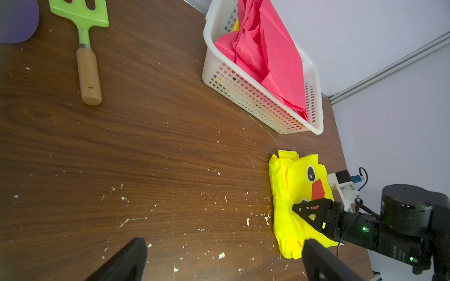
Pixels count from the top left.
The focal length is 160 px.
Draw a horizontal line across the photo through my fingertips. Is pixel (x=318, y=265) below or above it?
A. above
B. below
B.
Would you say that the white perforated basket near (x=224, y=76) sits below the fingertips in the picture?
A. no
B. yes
A.
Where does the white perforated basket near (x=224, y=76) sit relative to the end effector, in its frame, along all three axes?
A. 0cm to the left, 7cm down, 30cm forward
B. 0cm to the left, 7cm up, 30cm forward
B.
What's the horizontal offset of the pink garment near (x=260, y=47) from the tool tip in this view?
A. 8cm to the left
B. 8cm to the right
B.
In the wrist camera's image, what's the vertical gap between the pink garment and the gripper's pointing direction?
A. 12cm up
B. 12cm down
A.
